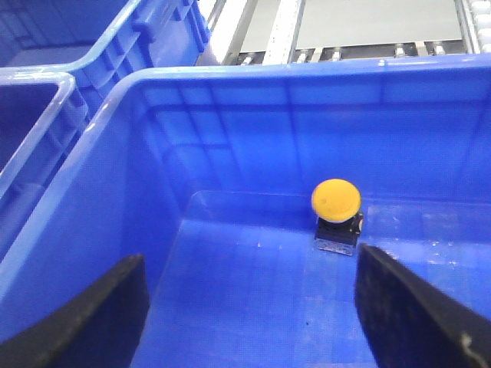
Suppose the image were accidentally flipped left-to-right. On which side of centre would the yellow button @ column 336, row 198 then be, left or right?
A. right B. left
B.
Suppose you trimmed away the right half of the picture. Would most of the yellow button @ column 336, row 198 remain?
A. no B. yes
A.
